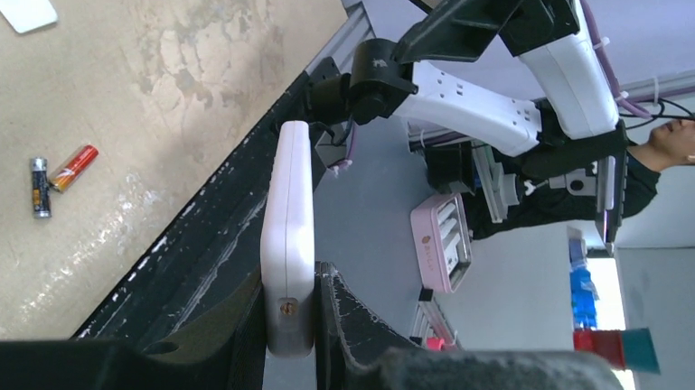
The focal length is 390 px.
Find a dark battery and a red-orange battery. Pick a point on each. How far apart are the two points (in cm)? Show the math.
Dark battery: at (42, 208), depth ≈ 26.8 cm
Red-orange battery: at (66, 174), depth ≈ 28.0 cm
Gap across the image ≈ 2.6 cm
Depth gap = 28.0 − 26.8 = 1.2 cm
Distance = √(gap across the image² + depth gap²) = √(2.6² + 1.2²) = 2.9 cm
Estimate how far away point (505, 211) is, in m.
1.440
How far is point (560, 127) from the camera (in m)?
0.459
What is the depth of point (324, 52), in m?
0.610
